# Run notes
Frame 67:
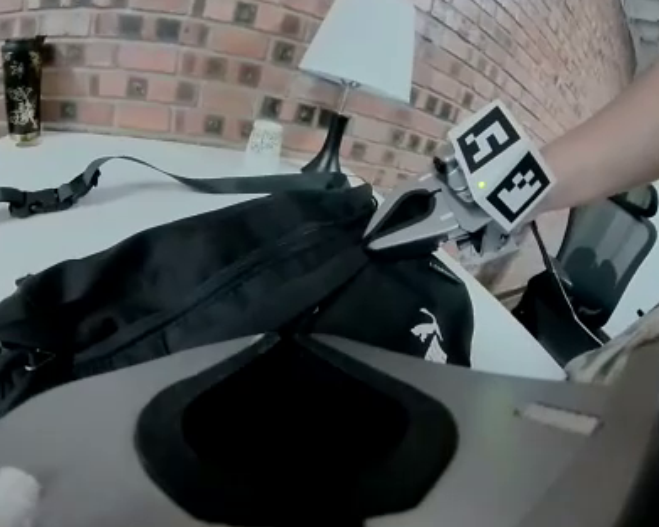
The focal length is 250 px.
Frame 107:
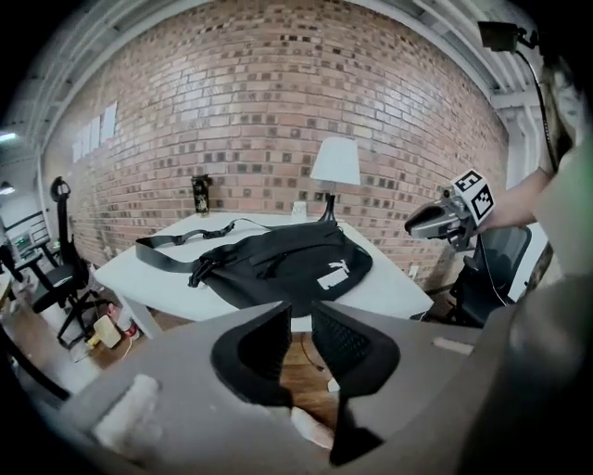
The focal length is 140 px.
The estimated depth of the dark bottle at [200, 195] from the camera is 58.7 centimetres.
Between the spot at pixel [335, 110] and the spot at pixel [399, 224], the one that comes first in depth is the spot at pixel [335, 110].
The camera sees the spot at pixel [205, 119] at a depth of 51.4 centimetres.
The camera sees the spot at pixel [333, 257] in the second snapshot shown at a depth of 29.4 centimetres.
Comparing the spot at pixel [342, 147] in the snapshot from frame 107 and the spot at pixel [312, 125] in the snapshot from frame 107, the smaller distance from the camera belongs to the spot at pixel [342, 147] in the snapshot from frame 107.
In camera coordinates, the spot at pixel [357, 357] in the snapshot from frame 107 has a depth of 5.4 centimetres.
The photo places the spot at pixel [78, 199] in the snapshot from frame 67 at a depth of 19.6 centimetres.
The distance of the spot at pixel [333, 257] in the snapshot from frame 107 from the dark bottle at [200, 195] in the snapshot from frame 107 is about 66.7 centimetres.
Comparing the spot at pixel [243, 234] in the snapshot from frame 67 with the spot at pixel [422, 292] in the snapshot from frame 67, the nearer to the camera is the spot at pixel [243, 234] in the snapshot from frame 67.
